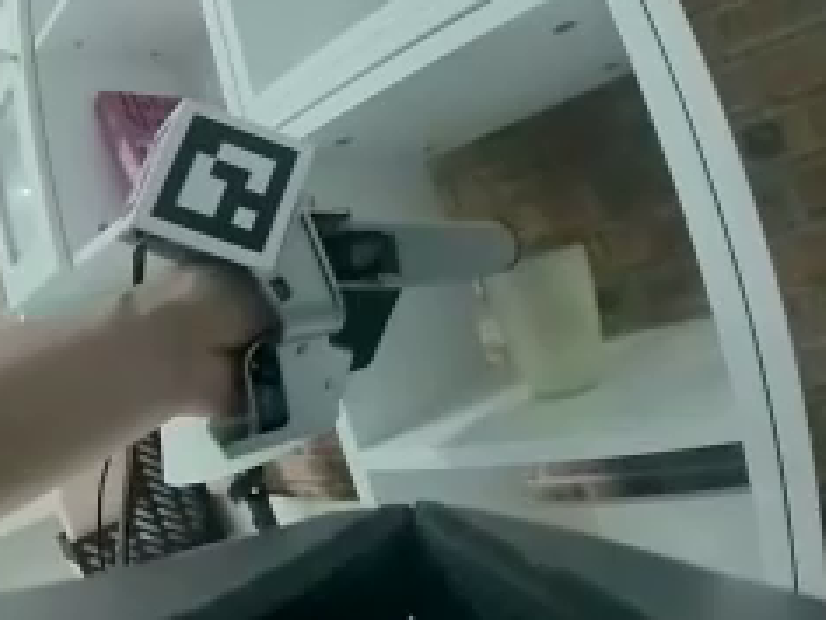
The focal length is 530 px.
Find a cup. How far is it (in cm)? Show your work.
Pixel: (551, 320)
Edges: (503, 339), (600, 311)
Span in pixels = sqrt((600 - 503)^2 + (339 - 311)^2) = 101 px
Real span ≈ 6.9 cm
Distance = focal length * real span / span in pixels = 530 * 6.9 / 101 = 36.2 cm
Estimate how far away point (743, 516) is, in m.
0.421
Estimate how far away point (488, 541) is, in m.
0.089
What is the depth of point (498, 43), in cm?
30.0
